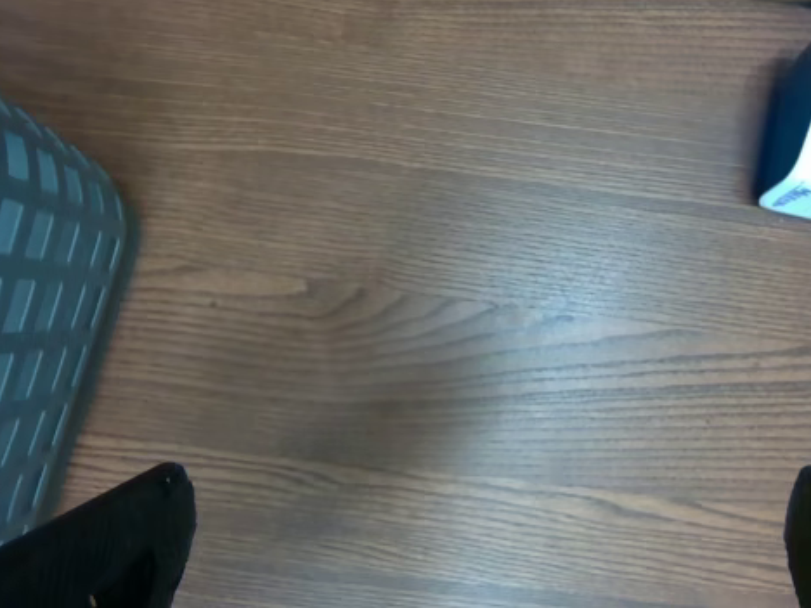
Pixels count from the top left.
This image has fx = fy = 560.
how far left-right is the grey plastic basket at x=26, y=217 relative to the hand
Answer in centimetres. Left by 21.6 cm.
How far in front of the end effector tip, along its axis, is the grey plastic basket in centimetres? 18.2 cm.
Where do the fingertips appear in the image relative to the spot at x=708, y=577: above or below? Above.
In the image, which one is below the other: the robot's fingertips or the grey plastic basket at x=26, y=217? The robot's fingertips.
